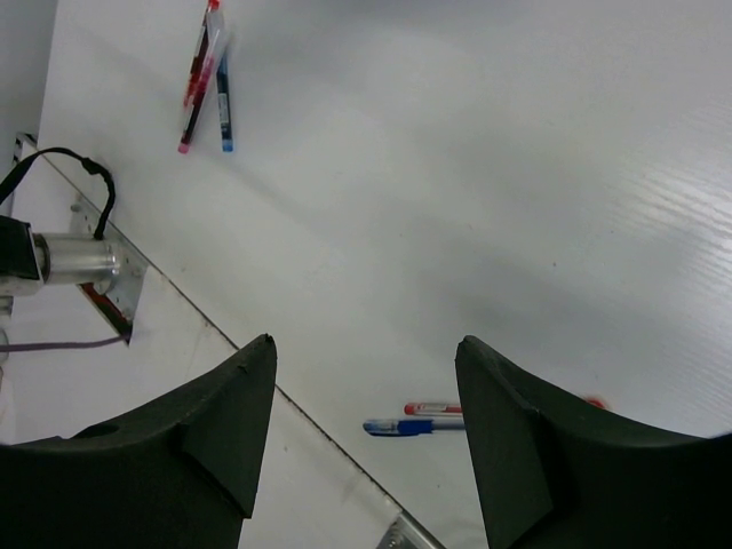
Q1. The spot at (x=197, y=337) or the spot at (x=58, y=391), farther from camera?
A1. spot at (x=58, y=391)

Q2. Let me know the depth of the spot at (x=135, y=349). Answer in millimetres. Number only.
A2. 590

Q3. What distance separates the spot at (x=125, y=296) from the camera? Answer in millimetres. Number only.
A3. 591

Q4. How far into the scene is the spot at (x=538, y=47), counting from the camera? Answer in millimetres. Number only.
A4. 292

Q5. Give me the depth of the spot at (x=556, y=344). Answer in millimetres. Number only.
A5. 299

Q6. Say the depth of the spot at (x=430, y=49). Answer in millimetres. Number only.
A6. 334

